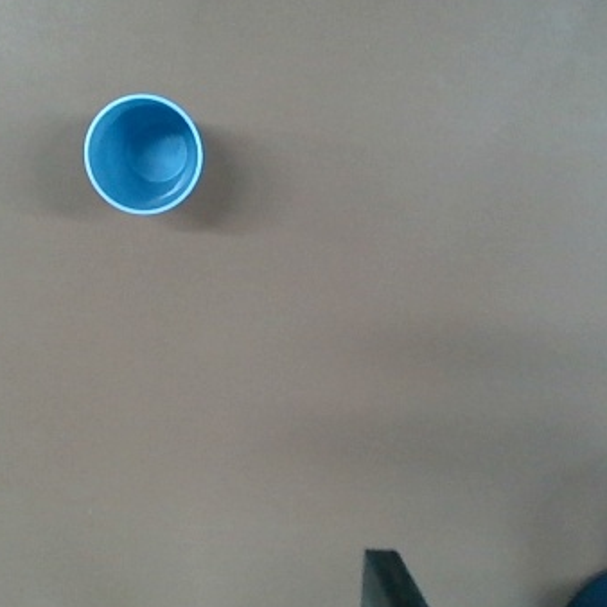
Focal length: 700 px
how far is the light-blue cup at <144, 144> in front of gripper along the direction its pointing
Something like 42 cm.
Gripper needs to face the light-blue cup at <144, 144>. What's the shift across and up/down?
The move is 4 cm left and 15 cm up.
